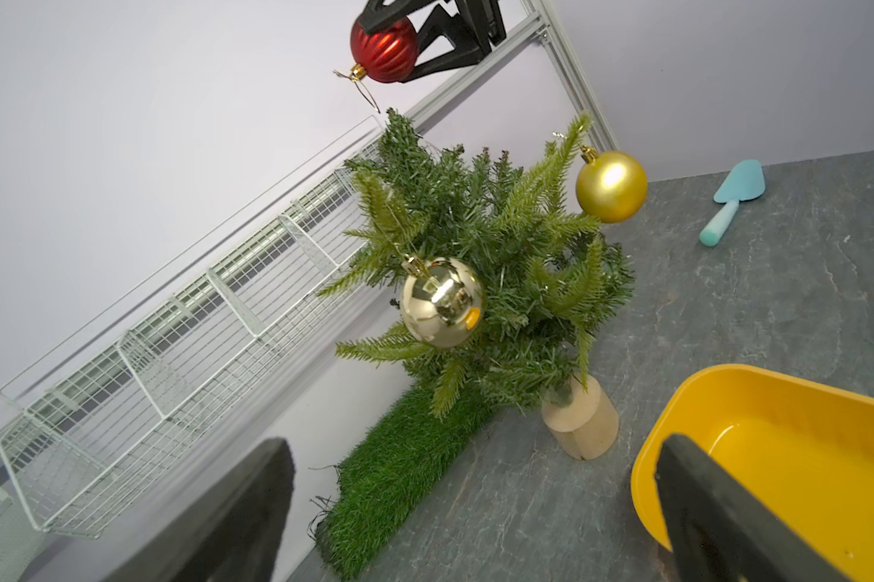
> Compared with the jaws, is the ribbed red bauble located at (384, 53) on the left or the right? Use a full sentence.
Relative to my fingers, the ribbed red bauble located at (384, 53) is on my left.
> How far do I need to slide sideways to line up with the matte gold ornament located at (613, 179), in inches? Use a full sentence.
Compared with the fingertips, the matte gold ornament located at (613, 179) sits off to the side by 4.6 inches right.
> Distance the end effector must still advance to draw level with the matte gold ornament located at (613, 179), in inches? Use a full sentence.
The matte gold ornament located at (613, 179) lies ahead of the gripper tips, along the gripper axis, by 9.5 inches.
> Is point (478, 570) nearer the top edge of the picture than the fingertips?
No.
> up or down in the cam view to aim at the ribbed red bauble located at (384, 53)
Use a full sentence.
For the jaws to point directly at the ribbed red bauble located at (384, 53), the camera frame direction is up.
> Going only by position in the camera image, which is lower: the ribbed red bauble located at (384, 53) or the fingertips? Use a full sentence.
The fingertips are lower in the camera image.
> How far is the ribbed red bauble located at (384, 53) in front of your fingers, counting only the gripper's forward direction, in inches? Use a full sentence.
Measured along the approach axis, the fingertips are short of the ribbed red bauble located at (384, 53) by 11.2 inches.
